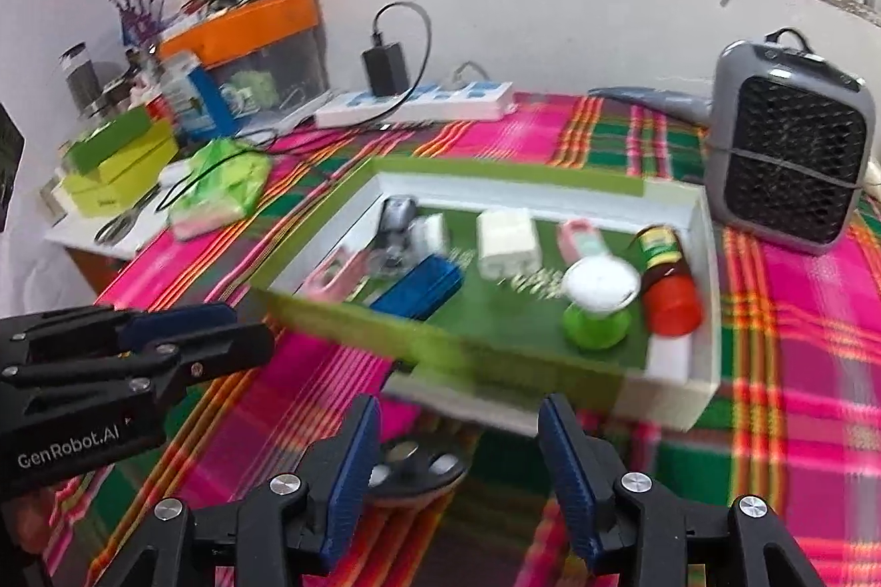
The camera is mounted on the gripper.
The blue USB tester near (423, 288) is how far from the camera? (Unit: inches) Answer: 8in.
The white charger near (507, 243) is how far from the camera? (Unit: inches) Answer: 9in.
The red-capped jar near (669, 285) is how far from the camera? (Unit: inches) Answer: 7in.
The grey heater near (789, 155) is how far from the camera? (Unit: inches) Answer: 7in.
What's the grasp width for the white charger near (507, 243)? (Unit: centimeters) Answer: 3cm.
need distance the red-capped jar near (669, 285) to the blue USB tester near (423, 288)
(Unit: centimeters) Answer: 12cm.
